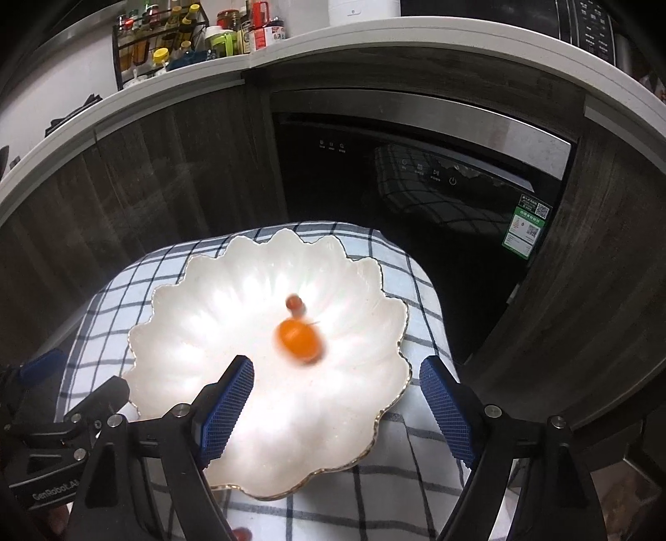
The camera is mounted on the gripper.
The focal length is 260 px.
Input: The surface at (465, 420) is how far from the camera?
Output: 6.8 centimeters
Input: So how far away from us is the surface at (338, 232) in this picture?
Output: 40.0 centimeters
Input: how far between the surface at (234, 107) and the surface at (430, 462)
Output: 71.8 centimeters
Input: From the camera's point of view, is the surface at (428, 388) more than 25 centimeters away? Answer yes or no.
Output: No
